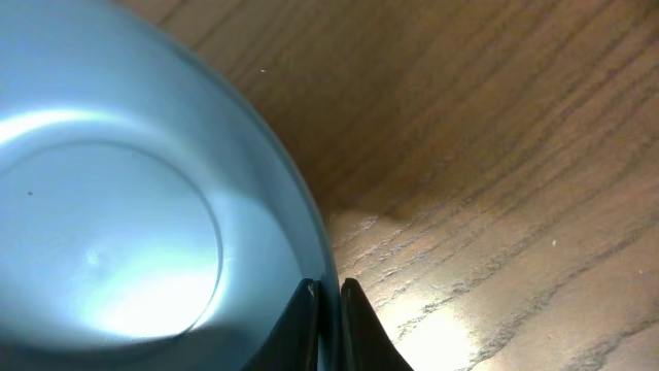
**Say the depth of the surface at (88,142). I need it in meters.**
about 0.120m

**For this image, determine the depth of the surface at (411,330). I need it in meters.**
about 0.127m

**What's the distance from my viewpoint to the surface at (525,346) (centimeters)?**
about 11.8cm

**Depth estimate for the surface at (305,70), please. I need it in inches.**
about 4.9in

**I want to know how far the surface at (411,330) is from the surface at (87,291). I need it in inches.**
about 4.9in

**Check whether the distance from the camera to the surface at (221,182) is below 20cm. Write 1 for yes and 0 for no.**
1

